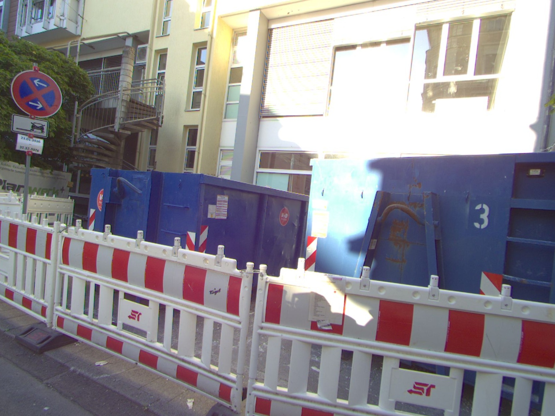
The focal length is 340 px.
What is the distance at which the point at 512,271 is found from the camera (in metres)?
2.95

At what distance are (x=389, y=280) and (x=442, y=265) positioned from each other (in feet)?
1.75

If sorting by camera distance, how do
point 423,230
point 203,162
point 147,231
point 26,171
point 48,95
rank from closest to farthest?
point 423,230 < point 147,231 < point 48,95 < point 26,171 < point 203,162

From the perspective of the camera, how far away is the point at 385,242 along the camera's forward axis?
352 cm

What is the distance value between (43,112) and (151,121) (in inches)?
225

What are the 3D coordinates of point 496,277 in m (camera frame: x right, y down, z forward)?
(1.78, 0.55, 2.86)

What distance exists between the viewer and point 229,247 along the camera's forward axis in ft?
14.8

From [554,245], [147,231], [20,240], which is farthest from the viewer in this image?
[147,231]

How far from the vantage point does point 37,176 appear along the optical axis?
9899 mm

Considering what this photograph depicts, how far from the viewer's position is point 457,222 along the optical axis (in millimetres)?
3136

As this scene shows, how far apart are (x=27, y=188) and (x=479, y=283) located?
11264 millimetres

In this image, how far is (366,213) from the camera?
368 centimetres

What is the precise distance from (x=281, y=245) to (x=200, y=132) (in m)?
7.42

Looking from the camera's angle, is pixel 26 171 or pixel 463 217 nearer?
pixel 463 217

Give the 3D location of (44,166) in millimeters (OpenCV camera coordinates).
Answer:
(-6976, -1204, 9991)

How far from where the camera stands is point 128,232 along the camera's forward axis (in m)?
4.67

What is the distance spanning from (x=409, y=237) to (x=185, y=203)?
2499 mm

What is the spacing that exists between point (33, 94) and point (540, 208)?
5.83m

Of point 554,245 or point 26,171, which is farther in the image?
point 26,171

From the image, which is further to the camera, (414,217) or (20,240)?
(20,240)

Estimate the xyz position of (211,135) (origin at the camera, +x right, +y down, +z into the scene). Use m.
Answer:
(-2.34, -2.47, 12.08)

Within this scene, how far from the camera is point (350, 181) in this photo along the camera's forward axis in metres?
3.83

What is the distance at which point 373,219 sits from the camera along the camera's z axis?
343 centimetres
